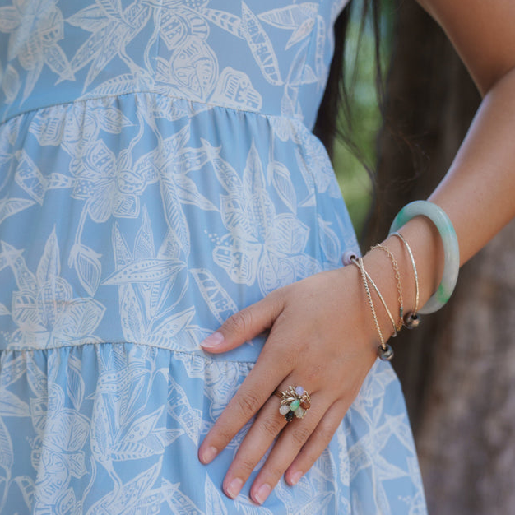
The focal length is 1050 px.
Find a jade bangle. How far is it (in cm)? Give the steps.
Position in the image: (447, 248)
Edge pixels: (421, 199), (447, 300)
Size in pixels = √((447 - 421)² + (300 - 199)²) = 104 px
Real size ≈ 7.0 cm
Depth = focal length · real size / size in pixels = 1050 · 7.0 / 104 = 70.7 cm
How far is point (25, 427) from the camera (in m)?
0.688
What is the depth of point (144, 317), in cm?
66.1
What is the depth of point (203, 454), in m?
0.646
